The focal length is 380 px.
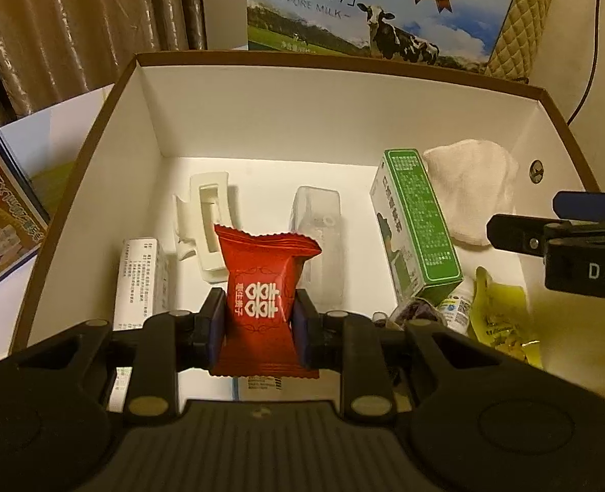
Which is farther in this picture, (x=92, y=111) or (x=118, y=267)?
(x=92, y=111)

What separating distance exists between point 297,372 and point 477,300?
0.18 metres

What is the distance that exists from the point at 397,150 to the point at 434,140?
51 millimetres

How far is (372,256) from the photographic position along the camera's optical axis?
0.992ft

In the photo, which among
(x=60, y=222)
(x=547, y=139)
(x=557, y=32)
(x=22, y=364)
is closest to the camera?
(x=22, y=364)

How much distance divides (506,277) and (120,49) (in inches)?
55.13

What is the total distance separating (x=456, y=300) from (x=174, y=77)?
26.9cm

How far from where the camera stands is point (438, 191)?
0.953ft

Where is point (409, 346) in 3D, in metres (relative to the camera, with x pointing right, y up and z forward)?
(0.028, -0.026, 0.094)

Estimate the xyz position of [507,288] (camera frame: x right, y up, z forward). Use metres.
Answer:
(0.178, -0.041, 0.294)

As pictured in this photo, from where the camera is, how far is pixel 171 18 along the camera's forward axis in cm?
103.5

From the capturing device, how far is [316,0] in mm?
332

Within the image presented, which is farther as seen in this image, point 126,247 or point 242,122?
point 242,122

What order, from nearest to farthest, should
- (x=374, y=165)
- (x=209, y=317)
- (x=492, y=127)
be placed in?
(x=209, y=317), (x=492, y=127), (x=374, y=165)

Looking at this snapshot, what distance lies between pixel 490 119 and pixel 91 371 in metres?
0.33

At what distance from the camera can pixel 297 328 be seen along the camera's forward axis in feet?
0.42

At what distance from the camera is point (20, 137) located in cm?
33.4

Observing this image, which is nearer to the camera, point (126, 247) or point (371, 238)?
point (126, 247)

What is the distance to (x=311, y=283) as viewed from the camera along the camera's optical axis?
0.28 metres

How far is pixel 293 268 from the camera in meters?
0.15

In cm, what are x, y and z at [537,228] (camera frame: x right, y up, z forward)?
(11.6, 0.5, 16.1)

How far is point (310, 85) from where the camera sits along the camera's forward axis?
267 millimetres

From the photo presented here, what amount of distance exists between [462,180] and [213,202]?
0.20 meters
